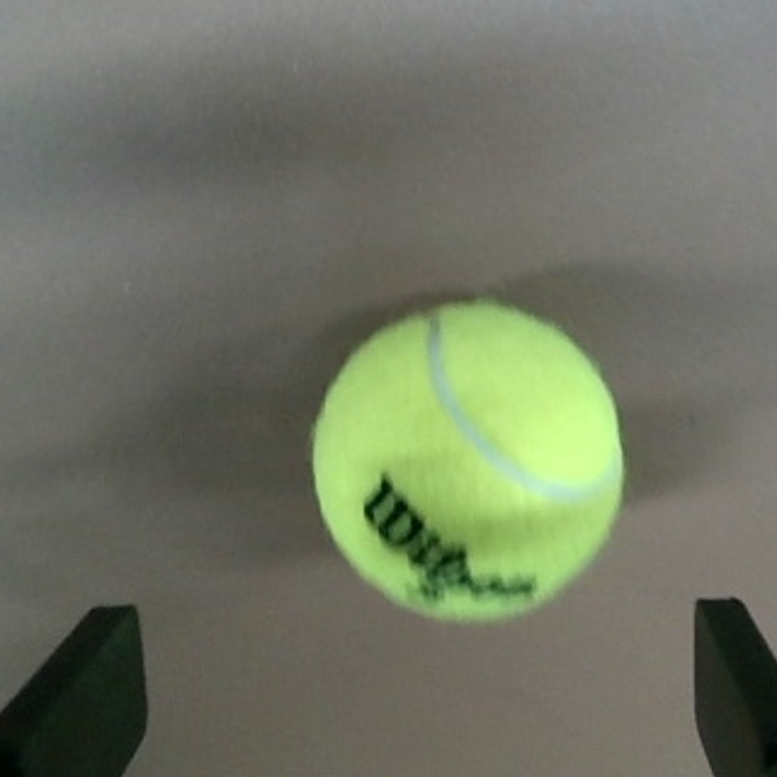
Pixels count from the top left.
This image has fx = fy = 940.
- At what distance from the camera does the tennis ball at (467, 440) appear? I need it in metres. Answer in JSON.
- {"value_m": 0.187}
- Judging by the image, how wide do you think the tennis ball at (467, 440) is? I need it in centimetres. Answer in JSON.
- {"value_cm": 6.6}
